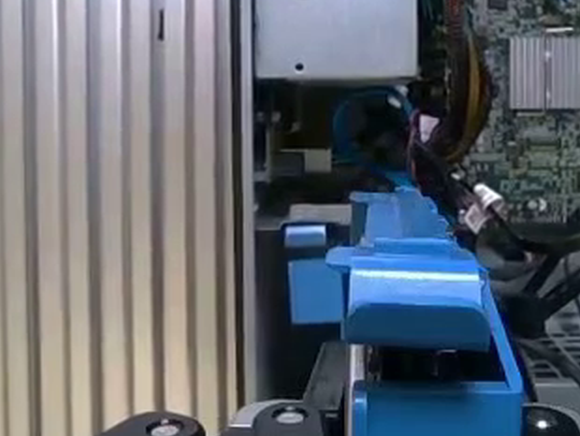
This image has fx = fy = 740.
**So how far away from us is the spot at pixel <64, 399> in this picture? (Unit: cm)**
48.0cm

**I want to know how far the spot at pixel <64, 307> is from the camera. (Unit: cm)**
47.3cm

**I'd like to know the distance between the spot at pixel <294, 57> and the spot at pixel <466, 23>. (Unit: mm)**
108mm

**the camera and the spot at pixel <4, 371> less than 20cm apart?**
no

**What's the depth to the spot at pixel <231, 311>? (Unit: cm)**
46.8cm

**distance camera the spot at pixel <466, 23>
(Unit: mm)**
342mm

